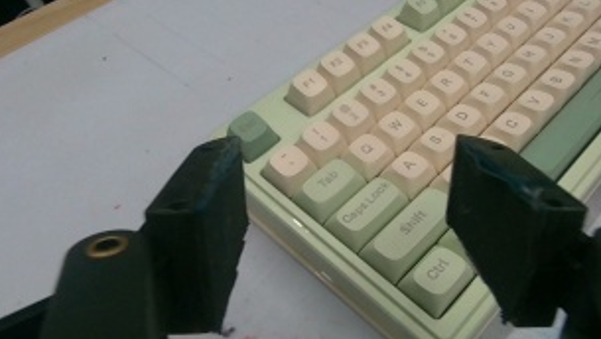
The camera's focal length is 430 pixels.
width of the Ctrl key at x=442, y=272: 0.9 inches.
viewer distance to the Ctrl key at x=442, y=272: 5.9 inches.
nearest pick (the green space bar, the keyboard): The green space bar.
